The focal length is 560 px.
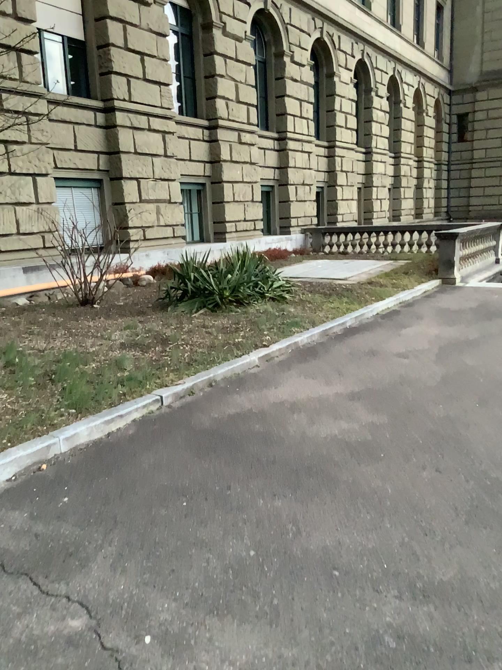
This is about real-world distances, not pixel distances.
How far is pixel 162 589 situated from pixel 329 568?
730mm

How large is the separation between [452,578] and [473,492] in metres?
0.81

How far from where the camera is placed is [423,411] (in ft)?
13.9

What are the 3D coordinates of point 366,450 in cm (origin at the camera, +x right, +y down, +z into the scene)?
(75, 80, 362)

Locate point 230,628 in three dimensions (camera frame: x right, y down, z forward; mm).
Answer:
(-75, 1138, 2109)

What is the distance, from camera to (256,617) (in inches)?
85.3

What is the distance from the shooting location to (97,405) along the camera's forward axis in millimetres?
4289

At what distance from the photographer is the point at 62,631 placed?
211cm

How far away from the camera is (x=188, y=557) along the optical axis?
2539 millimetres

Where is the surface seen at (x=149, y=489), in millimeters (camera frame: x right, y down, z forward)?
(-572, 916, 3154)

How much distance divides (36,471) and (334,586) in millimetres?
1988

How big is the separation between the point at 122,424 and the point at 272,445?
1.15 m

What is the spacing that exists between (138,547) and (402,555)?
1222 millimetres

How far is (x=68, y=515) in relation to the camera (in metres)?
2.89

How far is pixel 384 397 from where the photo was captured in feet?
14.9

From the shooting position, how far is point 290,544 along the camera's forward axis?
263 centimetres

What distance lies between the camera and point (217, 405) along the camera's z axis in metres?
4.46
